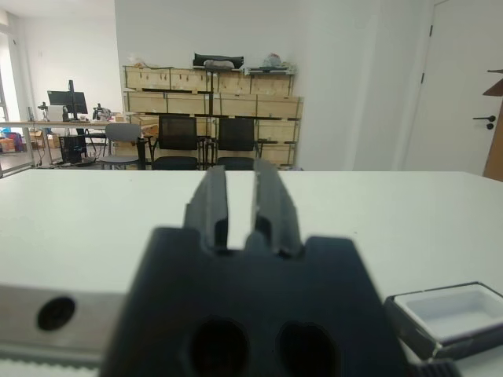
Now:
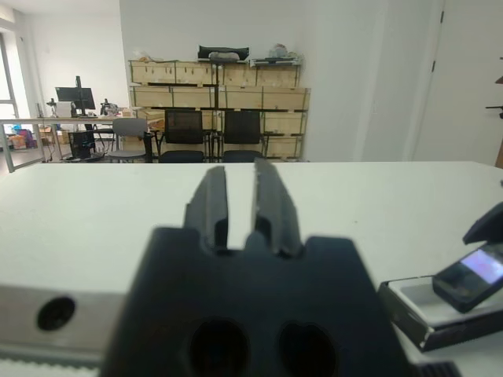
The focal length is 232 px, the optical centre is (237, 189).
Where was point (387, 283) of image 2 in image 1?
[392, 297]
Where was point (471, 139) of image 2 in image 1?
[459, 149]
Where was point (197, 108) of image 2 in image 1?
[191, 115]
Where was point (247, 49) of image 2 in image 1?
[241, 58]
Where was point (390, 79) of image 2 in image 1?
[380, 90]
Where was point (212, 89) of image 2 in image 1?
[207, 96]
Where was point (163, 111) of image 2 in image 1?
[157, 117]
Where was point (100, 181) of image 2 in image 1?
[93, 188]
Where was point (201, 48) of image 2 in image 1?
[196, 55]
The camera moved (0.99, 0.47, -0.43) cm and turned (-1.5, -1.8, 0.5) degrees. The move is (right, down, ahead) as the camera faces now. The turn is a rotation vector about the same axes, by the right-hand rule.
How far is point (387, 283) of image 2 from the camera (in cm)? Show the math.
Match in image 1: (392, 297)
Lens distortion: small
Corrected for the turn = (392, 297) rotated by (1.5, 1.8, -0.5) degrees = (402, 291)
Parallax in x = 402 - 387 = 15 px
Pixels from centre = 402 - 237 = 165 px
Depth = (focal length × move right - pixels from centre × move ahead) / parallax = (232 × 0.99 - 165 × (-0.43)) / 15 = (229.68 - (-70.95)) / 15 = 300.63 / 15 = 20.0 cm
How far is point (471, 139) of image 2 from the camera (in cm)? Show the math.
Match in image 1: (459, 149)
Lens distortion: small
Corrected for the turn = (459, 149) rotated by (1.5, 1.8, -0.5) degrees = (474, 139)
Parallax in x = 474 - 471 = 3 px, too small to triangulate
Depth by eye ≈ 193.9 cm
